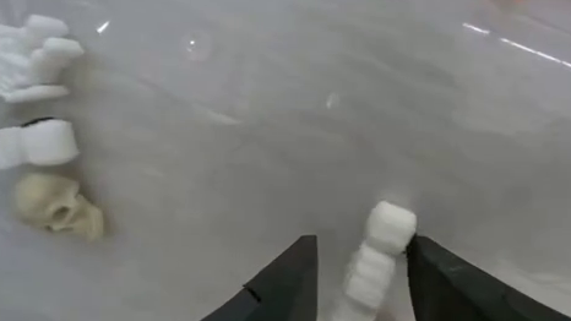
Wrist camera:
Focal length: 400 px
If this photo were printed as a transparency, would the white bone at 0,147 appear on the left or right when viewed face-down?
right
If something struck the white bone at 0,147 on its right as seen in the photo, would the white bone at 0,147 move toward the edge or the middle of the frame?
the edge
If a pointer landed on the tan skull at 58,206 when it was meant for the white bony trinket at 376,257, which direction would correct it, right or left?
right
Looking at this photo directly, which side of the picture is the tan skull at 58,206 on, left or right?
left
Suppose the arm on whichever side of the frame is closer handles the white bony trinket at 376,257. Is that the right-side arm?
yes
